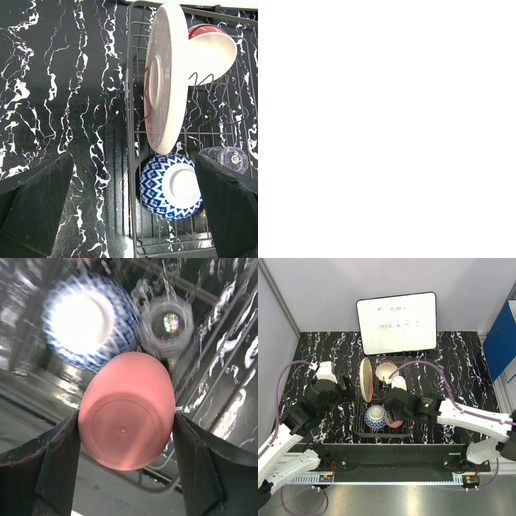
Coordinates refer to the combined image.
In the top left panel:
camera-to-pixel (174, 218) distance: 323 millimetres.
front-most of pixel (2, 215), pixel (102, 145): Pixel (2, 215).
pixel (67, 243) distance from viewpoint: 336 millimetres.
distance camera to pixel (87, 221): 349 millimetres.
pixel (78, 92) observed depth: 395 millimetres.
line length pixel (87, 221) to pixel (67, 243): 44 millimetres.
distance between pixel (122, 66) and pixel (102, 145): 167 millimetres.
pixel (122, 66) z-depth: 425 millimetres.
